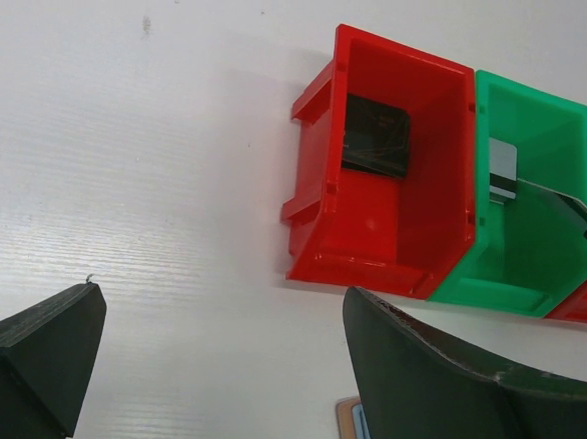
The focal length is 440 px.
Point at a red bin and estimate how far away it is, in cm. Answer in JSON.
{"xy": [381, 237], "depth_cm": 37.3}
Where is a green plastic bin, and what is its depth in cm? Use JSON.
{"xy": [531, 257], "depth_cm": 38.4}
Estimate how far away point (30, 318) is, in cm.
10.7
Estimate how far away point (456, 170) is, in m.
0.322
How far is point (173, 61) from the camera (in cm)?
34.6
